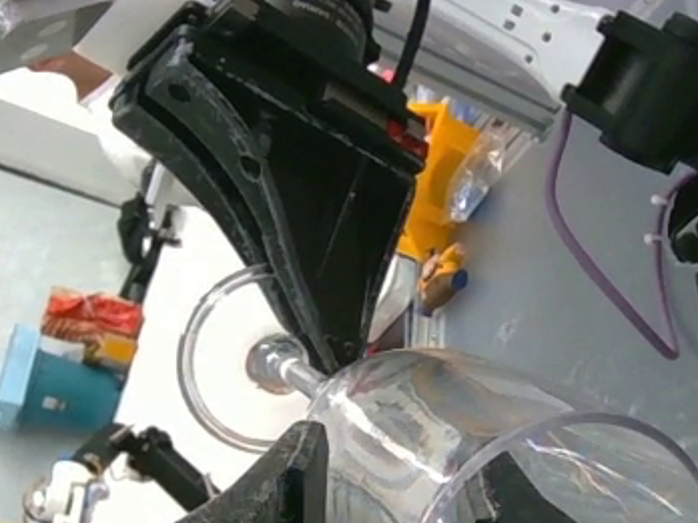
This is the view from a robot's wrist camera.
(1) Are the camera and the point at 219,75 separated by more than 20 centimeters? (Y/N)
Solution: Y
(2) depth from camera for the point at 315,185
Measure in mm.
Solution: 316 millimeters
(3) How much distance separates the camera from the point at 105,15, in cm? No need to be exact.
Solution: 30 centimeters
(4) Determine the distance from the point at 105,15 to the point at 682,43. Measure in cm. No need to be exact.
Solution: 34 centimeters
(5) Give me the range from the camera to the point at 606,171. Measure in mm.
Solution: 763 millimeters
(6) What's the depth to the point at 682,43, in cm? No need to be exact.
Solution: 50 centimeters
